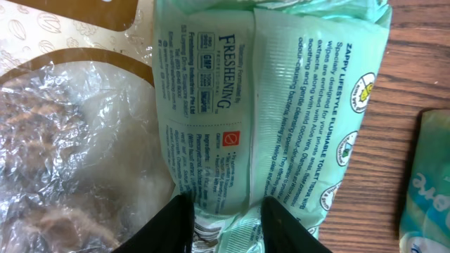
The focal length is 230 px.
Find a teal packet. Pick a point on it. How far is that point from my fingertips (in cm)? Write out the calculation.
Where the fingertips would meet: pixel (223, 207), depth ≈ 9.5 cm
Teal packet: pixel (266, 64), depth ≈ 7.1 cm
Ahead = object depth − fingertip depth = 7.1 − 9.5 = -2.4 cm
Right of the fingertips ≈ 1.4 cm
Down from the fingertips ≈ -5.3 cm
Straight-line distance = √(ahead² + right² + down²) = √((-2.4)² + 1.4² + (-5.3)²) = 6.0 cm
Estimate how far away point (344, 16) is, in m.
0.073
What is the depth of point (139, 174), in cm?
9.1
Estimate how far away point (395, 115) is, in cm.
10.0
